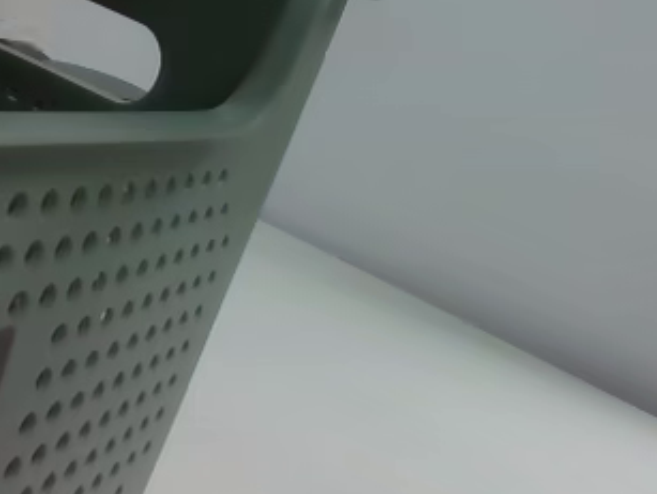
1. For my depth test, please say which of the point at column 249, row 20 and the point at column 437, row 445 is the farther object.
The point at column 437, row 445
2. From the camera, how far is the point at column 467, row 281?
About 33.8 inches
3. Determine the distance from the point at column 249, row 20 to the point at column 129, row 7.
About 1.7 inches
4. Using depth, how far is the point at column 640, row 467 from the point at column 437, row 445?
About 5.6 inches
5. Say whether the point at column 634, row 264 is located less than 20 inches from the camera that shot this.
No
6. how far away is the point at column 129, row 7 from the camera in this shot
About 15.7 inches
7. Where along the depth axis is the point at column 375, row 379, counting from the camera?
About 26.2 inches
